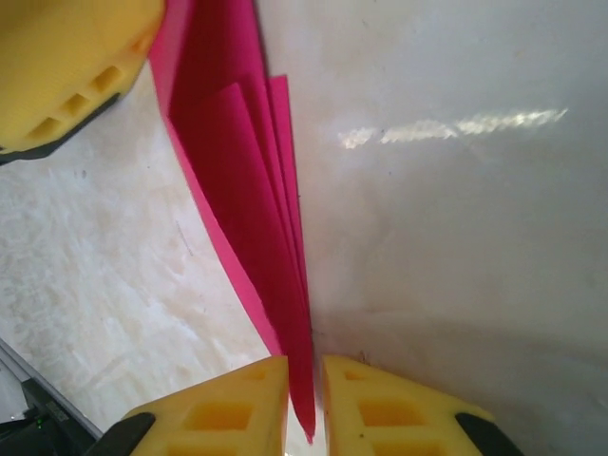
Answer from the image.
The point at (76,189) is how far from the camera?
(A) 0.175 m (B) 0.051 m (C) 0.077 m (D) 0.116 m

A

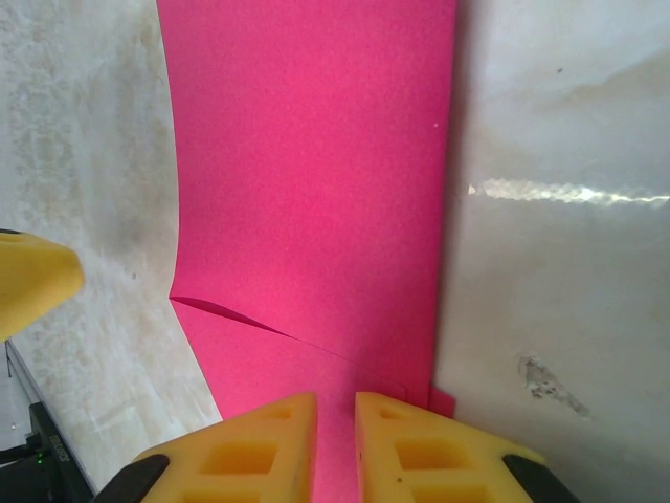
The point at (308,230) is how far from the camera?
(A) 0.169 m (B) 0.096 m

B

